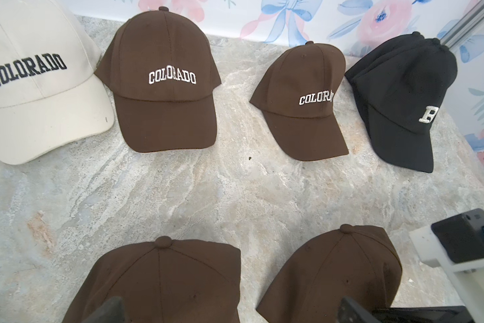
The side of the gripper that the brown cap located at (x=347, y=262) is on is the right.
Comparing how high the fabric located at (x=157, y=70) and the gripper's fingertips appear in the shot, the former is higher.
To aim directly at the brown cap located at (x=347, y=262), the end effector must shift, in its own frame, down.
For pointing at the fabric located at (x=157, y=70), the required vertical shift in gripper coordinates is up.
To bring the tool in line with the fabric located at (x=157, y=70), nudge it left.
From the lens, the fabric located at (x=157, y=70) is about 333 millimeters away.
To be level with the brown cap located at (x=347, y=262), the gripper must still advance 125 millimeters.
